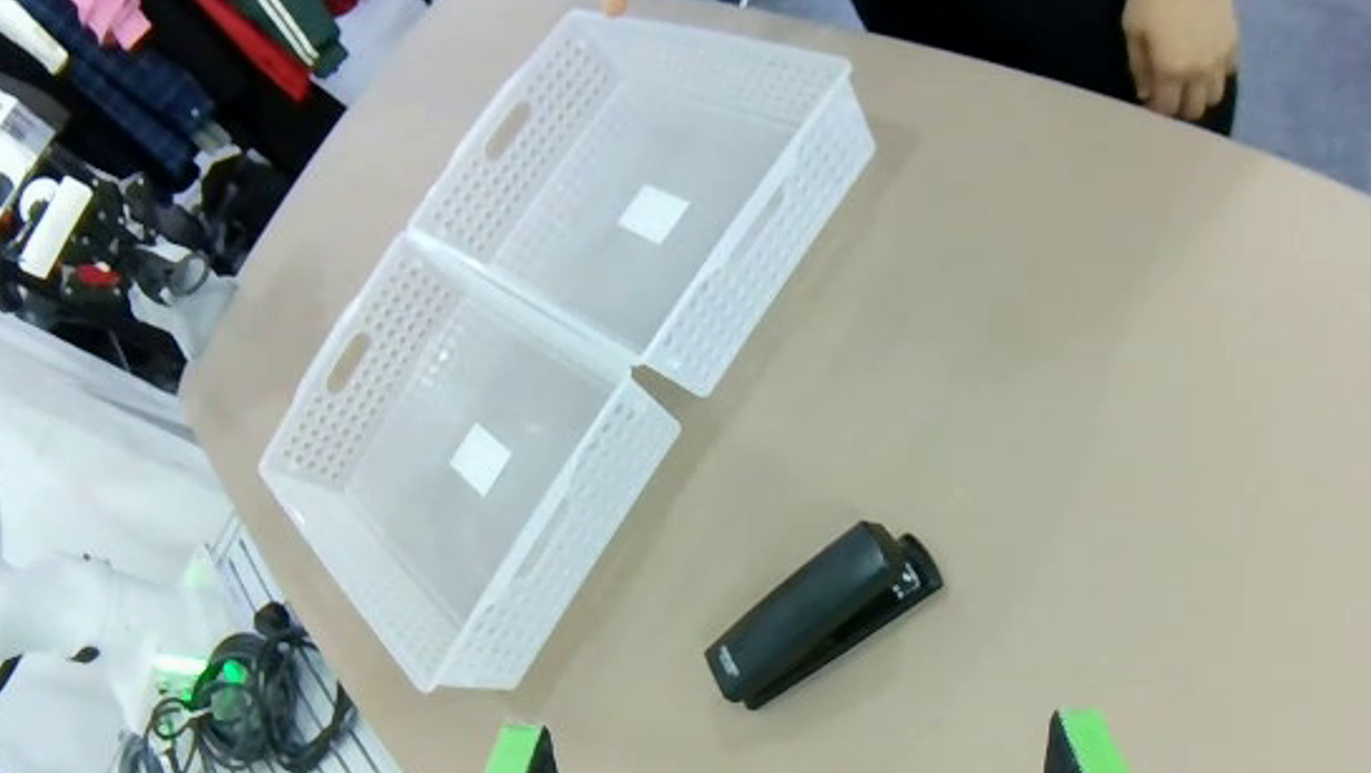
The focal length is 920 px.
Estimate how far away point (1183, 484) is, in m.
0.406
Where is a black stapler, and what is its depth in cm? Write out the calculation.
Position in the image: (869, 575)
Edge pixels: (716, 678), (919, 543)
Apparent span = √((919 − 716)² + (678 − 543)²) = 244 px
Actual span ≈ 11.9 cm
Depth = focal length × actual span ÷ apparent span = 920 × 11.9 ÷ 244 = 44.9 cm
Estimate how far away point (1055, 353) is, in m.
0.456
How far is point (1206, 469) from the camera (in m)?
0.403
